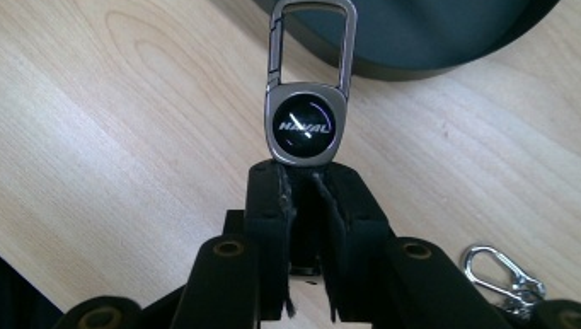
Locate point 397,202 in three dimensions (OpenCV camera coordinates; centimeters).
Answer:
(5.7, 2.0, 20.1)

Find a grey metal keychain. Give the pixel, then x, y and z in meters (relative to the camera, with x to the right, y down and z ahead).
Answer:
[305,120], at (0.003, -0.010, 0.083)

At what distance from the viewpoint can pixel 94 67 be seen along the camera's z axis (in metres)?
0.191

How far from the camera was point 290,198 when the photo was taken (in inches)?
3.65

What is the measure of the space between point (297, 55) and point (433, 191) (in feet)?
0.335

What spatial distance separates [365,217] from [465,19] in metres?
0.162

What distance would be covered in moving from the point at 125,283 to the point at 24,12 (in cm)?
15.4

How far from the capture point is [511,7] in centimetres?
19.7

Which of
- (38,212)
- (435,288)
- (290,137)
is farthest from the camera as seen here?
(38,212)

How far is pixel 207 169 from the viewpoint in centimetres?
19.6

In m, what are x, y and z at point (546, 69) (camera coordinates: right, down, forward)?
(0.133, -0.050, 0.202)

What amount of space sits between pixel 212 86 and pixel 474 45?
137 mm

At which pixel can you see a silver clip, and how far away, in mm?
(501, 277), 202 mm

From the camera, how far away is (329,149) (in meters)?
0.085

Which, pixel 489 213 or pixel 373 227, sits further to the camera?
pixel 489 213

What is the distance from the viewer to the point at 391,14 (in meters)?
0.195

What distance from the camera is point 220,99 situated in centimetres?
19.5

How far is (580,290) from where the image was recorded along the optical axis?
20.6cm

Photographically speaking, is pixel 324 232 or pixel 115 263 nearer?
pixel 324 232
